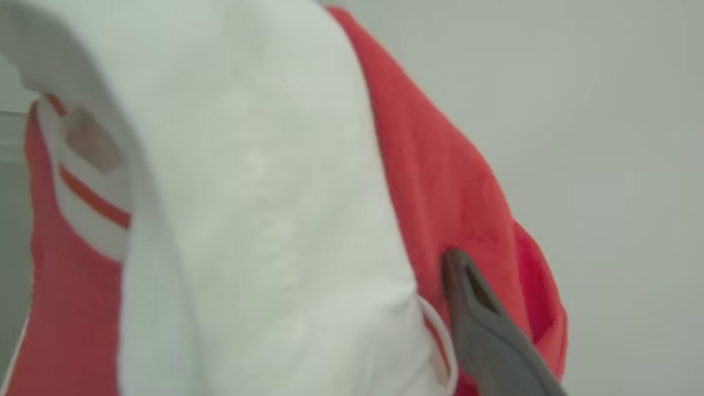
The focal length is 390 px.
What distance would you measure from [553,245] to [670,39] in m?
0.30

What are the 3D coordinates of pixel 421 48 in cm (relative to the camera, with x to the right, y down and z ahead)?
(13.8, -30.1, 79.3)

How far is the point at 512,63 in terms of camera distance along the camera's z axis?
627mm

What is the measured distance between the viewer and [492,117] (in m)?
0.65

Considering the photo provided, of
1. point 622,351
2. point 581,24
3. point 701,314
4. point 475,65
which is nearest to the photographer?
point 701,314

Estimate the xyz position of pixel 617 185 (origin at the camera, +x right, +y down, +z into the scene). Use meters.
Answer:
(0.353, -0.018, 0.491)

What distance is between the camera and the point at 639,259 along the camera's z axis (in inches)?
18.18

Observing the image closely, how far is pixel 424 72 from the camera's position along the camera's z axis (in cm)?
78.0

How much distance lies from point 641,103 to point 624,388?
0.38 m

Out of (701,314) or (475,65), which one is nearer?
(701,314)

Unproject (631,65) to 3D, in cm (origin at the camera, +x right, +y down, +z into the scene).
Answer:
(36.2, -17.3, 48.6)

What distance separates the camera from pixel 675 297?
1.402 ft

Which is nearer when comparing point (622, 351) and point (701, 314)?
point (701, 314)

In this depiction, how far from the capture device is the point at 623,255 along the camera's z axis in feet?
1.57

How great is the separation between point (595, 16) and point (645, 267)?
0.35 metres

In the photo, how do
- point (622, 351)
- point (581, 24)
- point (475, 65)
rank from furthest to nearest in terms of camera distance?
point (475, 65), point (581, 24), point (622, 351)

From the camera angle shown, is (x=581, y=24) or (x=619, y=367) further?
(x=581, y=24)

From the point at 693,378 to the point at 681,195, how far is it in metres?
0.22

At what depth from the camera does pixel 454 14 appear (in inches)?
28.64

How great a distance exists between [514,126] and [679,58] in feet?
0.74

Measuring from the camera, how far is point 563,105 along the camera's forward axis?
1.824 feet

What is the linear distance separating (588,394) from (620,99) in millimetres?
410

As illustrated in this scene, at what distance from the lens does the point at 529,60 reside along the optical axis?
0.60m
